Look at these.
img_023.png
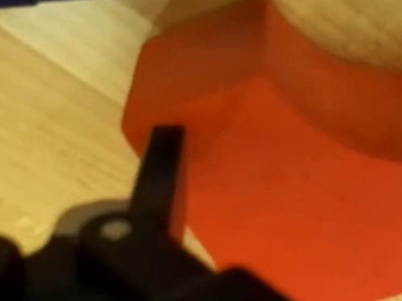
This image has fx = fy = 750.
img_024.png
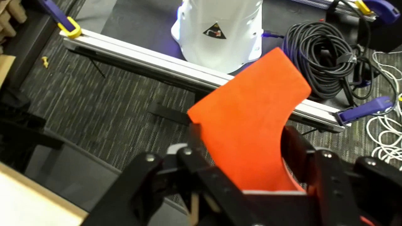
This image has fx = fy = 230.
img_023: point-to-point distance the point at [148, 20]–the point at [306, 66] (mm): 43
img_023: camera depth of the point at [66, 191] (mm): 230
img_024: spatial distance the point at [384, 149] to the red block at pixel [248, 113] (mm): 1635
